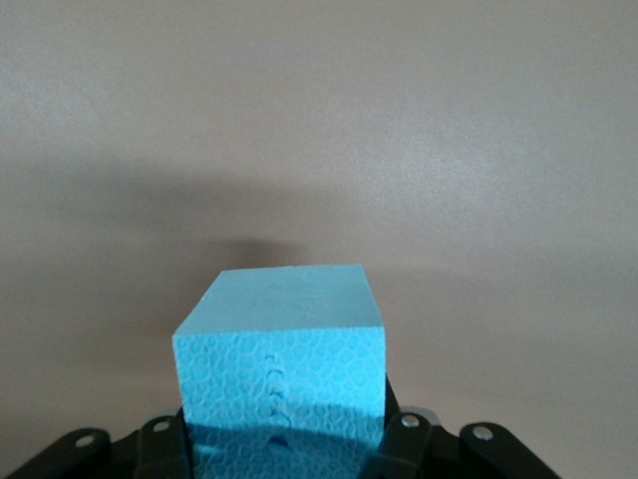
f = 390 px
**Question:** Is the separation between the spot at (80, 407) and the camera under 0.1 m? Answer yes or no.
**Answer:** no

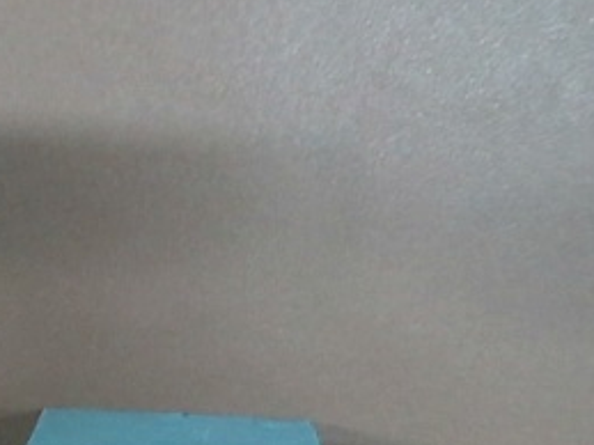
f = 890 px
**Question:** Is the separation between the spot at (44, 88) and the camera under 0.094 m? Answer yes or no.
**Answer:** no

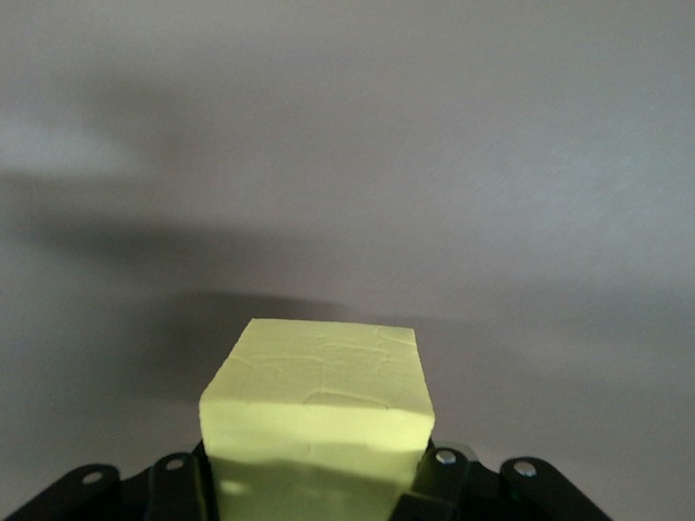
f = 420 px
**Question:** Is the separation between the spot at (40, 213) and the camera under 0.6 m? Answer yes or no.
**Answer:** yes

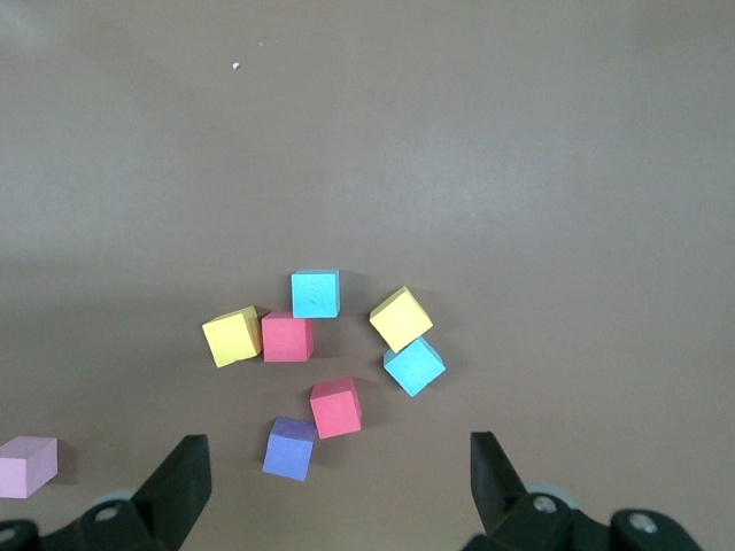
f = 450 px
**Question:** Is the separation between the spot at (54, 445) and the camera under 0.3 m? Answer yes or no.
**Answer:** no

